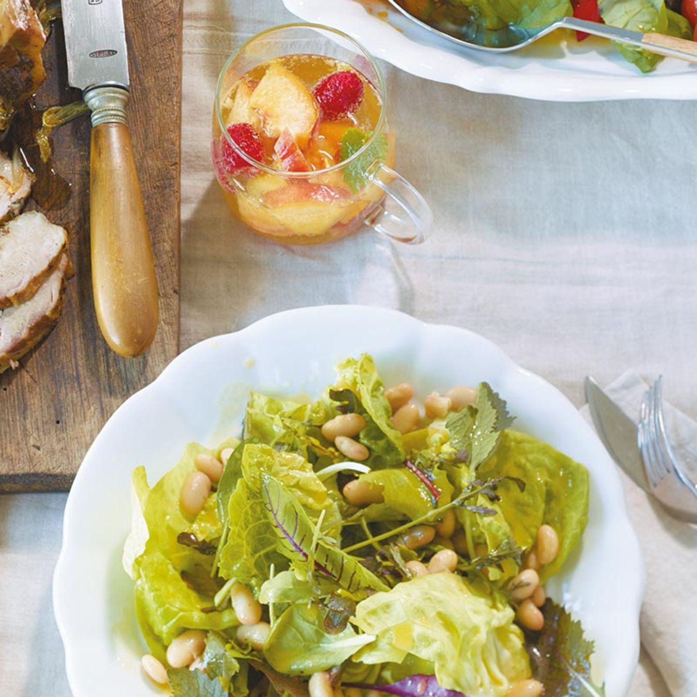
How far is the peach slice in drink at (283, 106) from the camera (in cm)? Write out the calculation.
Endpoints: (254, 88), (315, 126)
True size ≈ 3.2 cm
Size in the image = sqrt((315 - 254)^2 + (126 - 88)^2) = 72 px
Focal length ≈ 1940 px
Distance = focal length * true size / size in the image = 1940 * 3.2 / 72 = 86.2 cm
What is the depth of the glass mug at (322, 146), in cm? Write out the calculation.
Endpoints: (225, 196), (424, 197)
True size ≈ 8.9 cm
Size in the image = sqrt((424 - 225)^2 + (197 - 196)^2) = 199 px
Distance = focal length * true size / size in the image = 1940 * 8.9 / 199 = 86.8 cm
